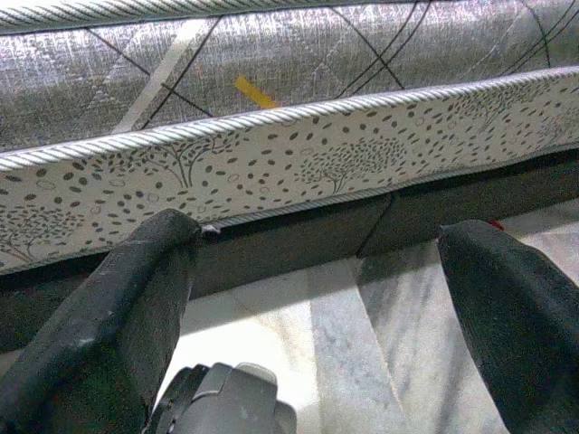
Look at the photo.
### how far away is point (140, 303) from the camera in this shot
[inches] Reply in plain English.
The depth of point (140, 303) is 2.5in.

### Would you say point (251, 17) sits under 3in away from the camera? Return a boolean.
false

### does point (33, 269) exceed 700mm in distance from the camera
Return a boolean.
false

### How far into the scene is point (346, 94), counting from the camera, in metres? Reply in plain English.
Looking through the camera, point (346, 94) is about 0.263m away.

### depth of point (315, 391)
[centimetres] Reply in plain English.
The distance from the camera to point (315, 391) is 52.2cm.

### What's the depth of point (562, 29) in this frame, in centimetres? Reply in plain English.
Seen from the camera, point (562, 29) lies at a depth of 29.7cm.

